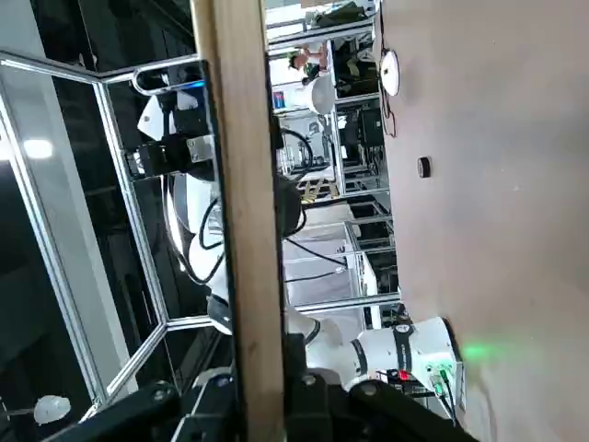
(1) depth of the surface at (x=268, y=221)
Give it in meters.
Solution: Around 0.091 meters.
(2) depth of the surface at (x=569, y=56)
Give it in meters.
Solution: Around 0.394 meters.
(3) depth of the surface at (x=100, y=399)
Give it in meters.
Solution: Around 1.200 meters.
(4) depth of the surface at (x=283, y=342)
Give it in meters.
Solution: Around 0.100 meters.
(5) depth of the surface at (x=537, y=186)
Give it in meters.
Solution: Around 0.483 meters.
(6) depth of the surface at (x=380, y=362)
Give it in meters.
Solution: Around 0.951 meters.
